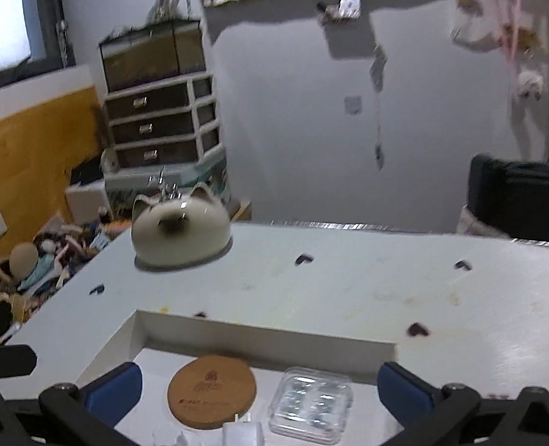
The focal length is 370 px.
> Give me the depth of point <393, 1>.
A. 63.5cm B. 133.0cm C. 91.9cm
C.
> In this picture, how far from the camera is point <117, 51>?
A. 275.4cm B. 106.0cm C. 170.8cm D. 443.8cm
B.
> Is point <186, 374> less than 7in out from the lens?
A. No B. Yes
A.
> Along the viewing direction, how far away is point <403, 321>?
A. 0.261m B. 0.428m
B.
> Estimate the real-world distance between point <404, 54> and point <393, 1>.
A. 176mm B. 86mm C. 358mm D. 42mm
A.
